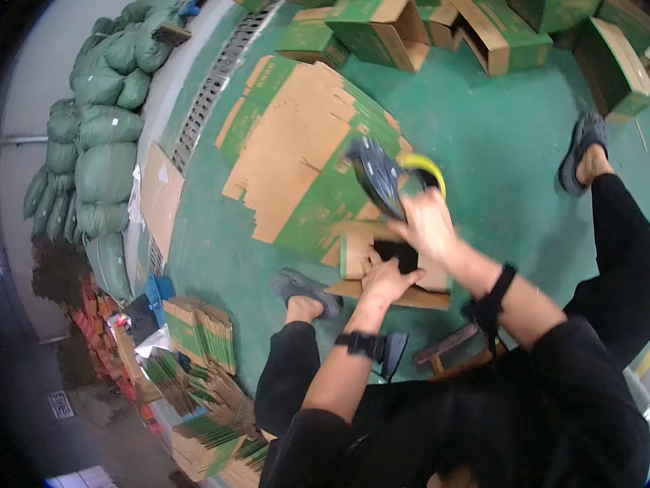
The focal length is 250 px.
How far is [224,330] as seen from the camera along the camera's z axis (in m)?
0.99

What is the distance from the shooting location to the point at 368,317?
340 mm

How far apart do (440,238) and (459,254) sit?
1.39 inches

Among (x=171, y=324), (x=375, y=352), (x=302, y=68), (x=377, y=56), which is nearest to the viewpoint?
(x=375, y=352)

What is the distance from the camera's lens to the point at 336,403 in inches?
11.15

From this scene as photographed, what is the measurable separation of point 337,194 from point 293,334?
36.9 centimetres

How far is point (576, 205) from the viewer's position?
0.36 meters

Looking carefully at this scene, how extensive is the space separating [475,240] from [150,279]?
178.5cm

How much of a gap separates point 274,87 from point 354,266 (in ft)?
1.78

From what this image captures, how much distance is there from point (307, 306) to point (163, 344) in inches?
40.69

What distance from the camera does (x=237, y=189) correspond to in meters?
0.64

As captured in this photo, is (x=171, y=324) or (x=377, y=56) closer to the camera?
(x=377, y=56)

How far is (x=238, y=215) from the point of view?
95.9 centimetres

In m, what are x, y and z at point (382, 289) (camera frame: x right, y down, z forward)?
(0.085, 0.067, 0.361)

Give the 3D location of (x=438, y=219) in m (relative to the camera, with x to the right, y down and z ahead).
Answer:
(0.157, -0.034, 0.320)

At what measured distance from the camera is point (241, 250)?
0.97 meters

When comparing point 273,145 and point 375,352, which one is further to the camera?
point 273,145

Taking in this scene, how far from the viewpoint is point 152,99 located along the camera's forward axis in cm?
172.0

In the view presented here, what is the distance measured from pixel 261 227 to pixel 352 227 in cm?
23.1

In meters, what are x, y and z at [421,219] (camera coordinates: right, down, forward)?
(0.131, -0.034, 0.324)

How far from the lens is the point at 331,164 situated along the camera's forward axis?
1.802ft

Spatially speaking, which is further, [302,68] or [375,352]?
[302,68]

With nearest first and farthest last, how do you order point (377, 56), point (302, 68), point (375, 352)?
point (375, 352) → point (302, 68) → point (377, 56)
